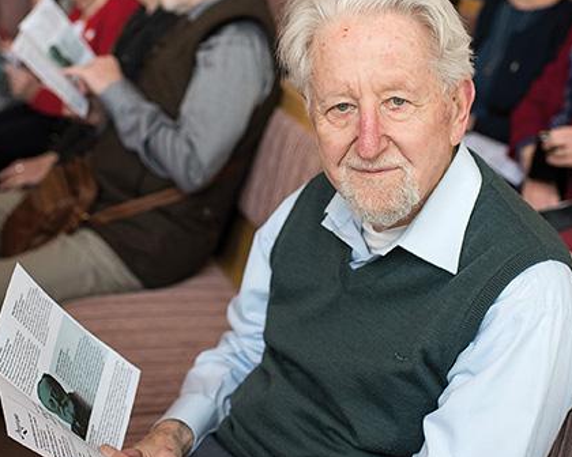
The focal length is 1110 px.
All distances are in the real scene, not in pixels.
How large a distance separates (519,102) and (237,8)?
1.12 metres

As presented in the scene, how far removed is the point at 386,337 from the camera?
167 cm

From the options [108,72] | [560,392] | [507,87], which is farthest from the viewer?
[507,87]

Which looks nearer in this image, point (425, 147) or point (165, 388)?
point (425, 147)

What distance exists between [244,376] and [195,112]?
932 mm

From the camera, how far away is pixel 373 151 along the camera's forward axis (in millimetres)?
1635

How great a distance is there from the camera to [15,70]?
13.7 feet

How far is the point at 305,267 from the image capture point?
187 cm

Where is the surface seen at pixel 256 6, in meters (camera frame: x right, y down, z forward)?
(-0.08, -0.59, 2.92)

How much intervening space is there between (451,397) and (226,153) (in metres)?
1.43

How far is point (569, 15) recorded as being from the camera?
355cm

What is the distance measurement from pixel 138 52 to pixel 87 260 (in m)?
0.86

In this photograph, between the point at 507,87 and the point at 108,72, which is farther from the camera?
the point at 507,87

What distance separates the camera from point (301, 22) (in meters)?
1.71

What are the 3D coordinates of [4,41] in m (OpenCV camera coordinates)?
(-1.21, -0.81, 4.79)

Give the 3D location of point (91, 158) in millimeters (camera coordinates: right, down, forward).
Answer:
(-549, -199, 3149)

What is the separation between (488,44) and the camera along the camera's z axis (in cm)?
378

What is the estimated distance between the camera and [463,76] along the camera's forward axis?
1676 mm

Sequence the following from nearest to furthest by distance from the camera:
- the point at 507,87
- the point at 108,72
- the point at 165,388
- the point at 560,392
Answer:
the point at 560,392, the point at 165,388, the point at 108,72, the point at 507,87

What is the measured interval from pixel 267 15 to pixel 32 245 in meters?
0.92

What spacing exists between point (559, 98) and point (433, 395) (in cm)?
188

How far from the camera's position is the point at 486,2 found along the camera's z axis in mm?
3935

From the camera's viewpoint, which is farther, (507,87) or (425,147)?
(507,87)
